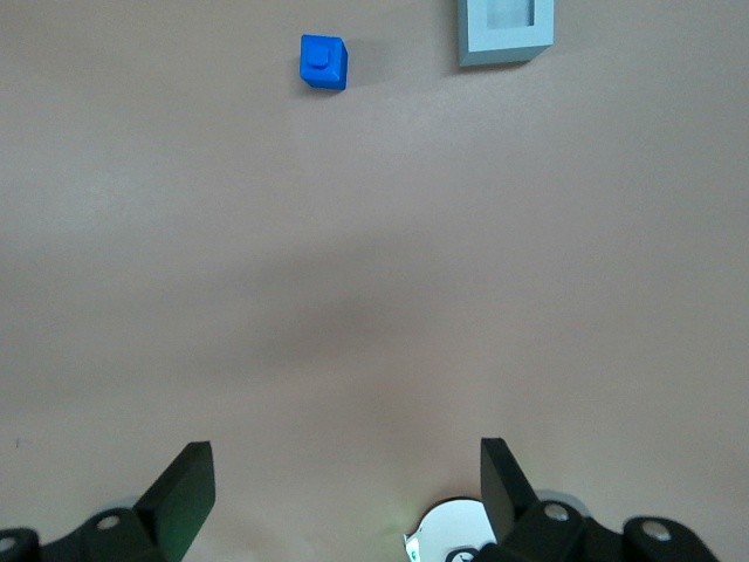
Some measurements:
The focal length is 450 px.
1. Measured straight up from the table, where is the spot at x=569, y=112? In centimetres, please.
~0.0 cm
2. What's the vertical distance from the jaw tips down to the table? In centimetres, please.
~50.7 cm
